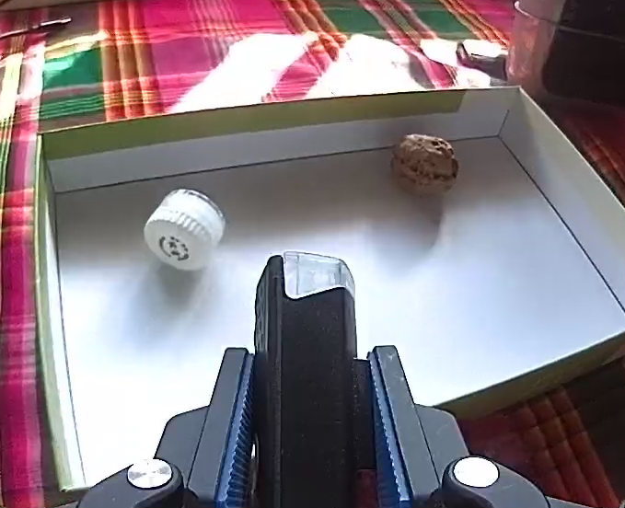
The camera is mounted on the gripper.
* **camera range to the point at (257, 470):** 10.2 centimetres
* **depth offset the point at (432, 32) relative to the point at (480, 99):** 10.7 centimetres
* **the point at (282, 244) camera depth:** 23.4 centimetres
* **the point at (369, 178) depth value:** 26.6 centimetres
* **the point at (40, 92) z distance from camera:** 27.7 centimetres
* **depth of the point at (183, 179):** 24.8 centimetres
